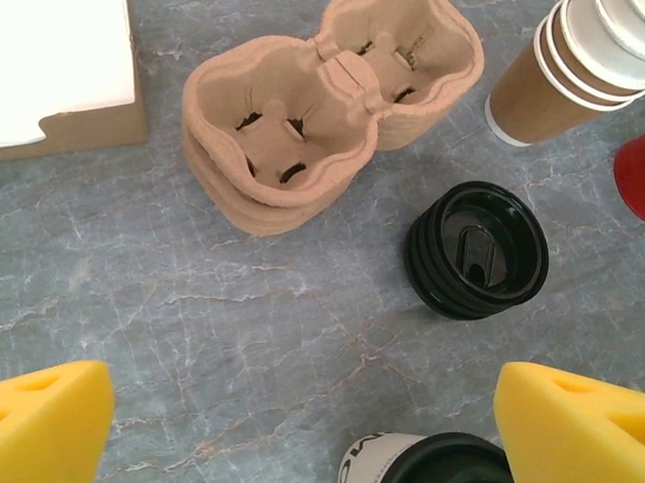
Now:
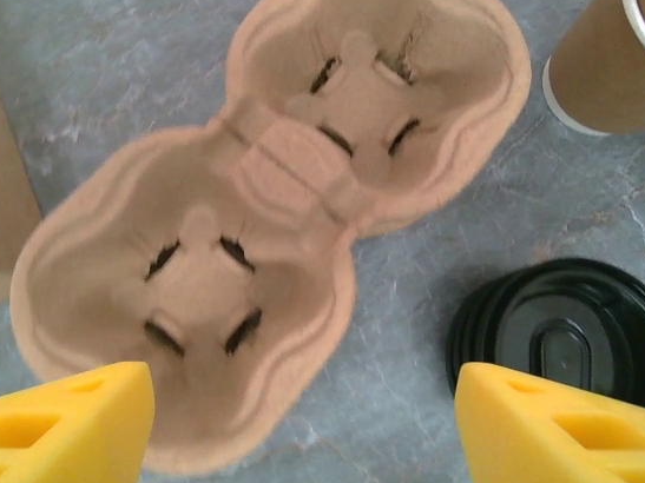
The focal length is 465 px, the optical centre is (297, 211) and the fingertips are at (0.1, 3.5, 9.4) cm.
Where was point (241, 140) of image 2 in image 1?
[320, 58]
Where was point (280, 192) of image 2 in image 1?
[343, 84]
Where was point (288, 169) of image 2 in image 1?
[349, 74]
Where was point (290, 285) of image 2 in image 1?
[330, 148]
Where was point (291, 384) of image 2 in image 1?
[337, 175]
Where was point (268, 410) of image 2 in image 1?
[322, 183]
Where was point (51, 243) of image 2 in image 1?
[212, 70]
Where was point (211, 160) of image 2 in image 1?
[302, 63]
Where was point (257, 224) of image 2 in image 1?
[323, 102]
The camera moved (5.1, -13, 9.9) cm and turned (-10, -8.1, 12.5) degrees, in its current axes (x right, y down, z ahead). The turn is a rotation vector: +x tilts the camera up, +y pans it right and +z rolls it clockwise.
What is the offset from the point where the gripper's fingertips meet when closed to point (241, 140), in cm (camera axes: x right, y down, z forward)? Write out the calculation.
In image 1: (320, 58)
Lens distortion: small
With the camera's turn undone = (320, 58) rotated by (10, 8.1, -12.5) degrees = (344, -50)
Shift in y = -50 − 140 = -190 px
Pixels from centre = -50 − 211 = -261 px
Depth = (focal length × move down − pixels from centre × move ahead) / shift = (465 × (-13) − (-261) × 9.9) / (-190) = (-6045 − (-2583.9)) / (-190) = -3461.1 / (-190) = 18.2 cm
Right of the camera = (x − centre x) × depth / focal length = (241 − 297) × 18.2 / 465 = -2.2 cm
Down from the camera = (y − centre y) × depth / focal length = (140 − 211) × 18.2 / 465 = -2.8 cm
Offset = (right, down, depth) − fingertips = (-2.2, -2.8, 18.2) − (0.1, 3.5, 9.4) = (-2.3, -6.3, 8.8) cm
Would the fingertips close on that exact spot? no
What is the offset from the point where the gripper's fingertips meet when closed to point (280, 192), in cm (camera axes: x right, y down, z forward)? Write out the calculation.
In image 1: (343, 84)
Lens distortion: small
With the camera's turn undone = (343, 84) rotated by (10, 8.1, -12.5) degrees = (375, -27)
Shift in y = -27 − 192 = -219 px
Pixels from centre = -27 − 211 = -238 px
Depth = (focal length × move down − pixels from centre × move ahead) / shift = (465 × (-13) − (-238) × 9.9) / (-219) = (-6045 − (-2356.2)) / (-219) = -3688.8 / (-219) = 16.8 cm
Right of the camera = (x − centre x) × depth / focal length = (280 − 297) × 16.8 / 465 = -0.6 cm
Down from the camera = (y − centre y) × depth / focal length = (192 − 211) × 16.8 / 465 = -0.7 cm
Offset = (right, down, depth) − fingertips = (-0.6, -0.7, 16.8) − (0.1, 3.5, 9.4) = (-0.7, -4.2, 7.4) cm
Would the fingertips close on that exact spot? no
